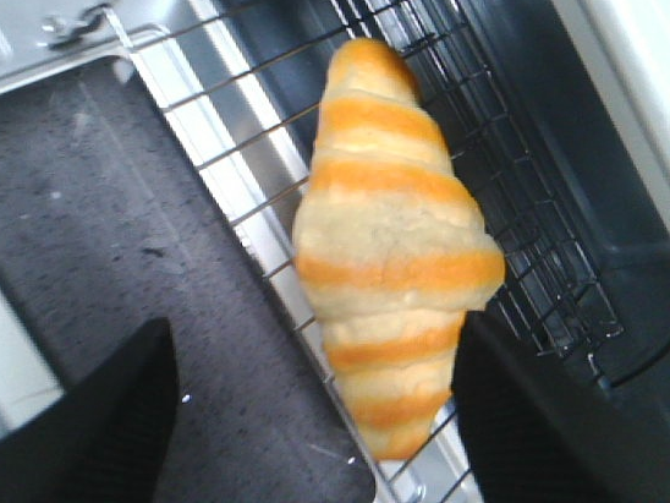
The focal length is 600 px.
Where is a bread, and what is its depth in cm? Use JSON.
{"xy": [396, 257], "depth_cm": 19.3}
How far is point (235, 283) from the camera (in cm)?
29.1
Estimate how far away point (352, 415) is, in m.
0.215
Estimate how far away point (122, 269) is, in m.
0.263
